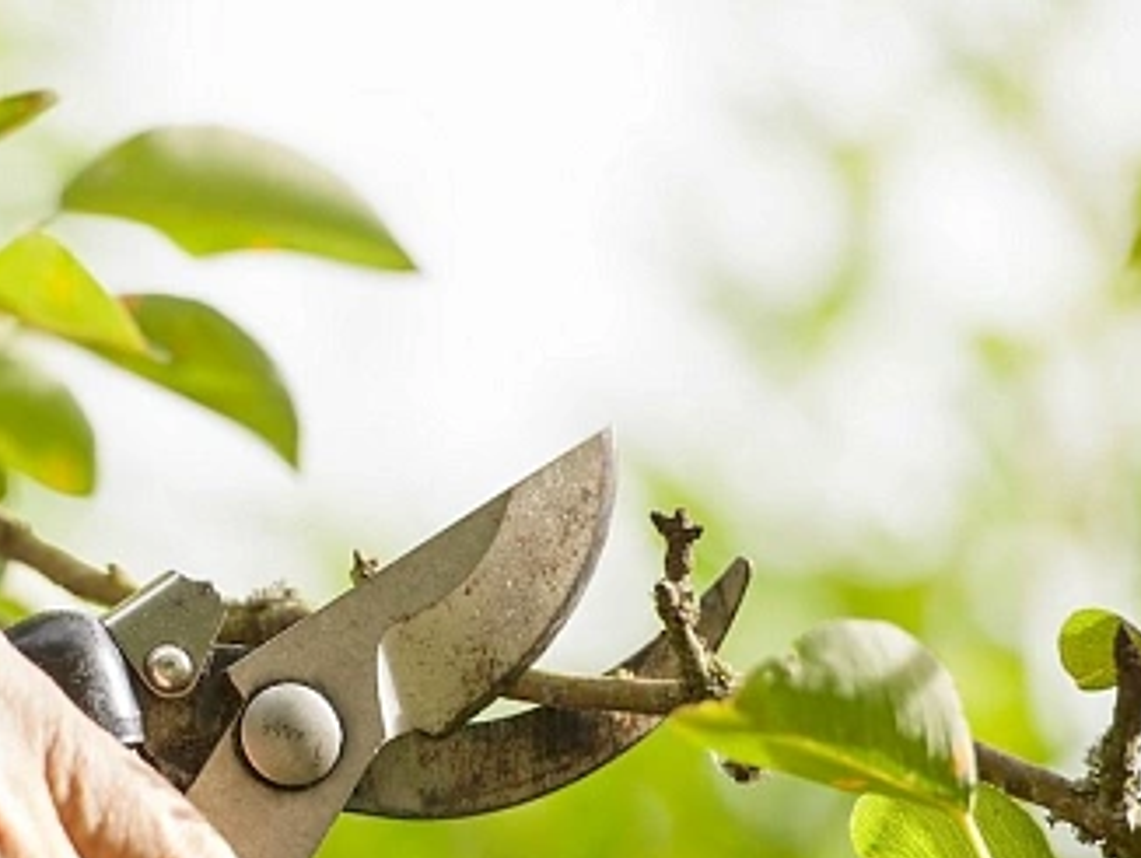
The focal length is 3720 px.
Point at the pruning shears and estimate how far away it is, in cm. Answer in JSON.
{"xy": [257, 782], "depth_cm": 57.0}
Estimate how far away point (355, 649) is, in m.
0.57
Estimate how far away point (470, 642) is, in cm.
56.4
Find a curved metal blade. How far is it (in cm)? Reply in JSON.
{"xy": [411, 653], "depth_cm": 56.8}
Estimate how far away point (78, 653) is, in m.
0.55
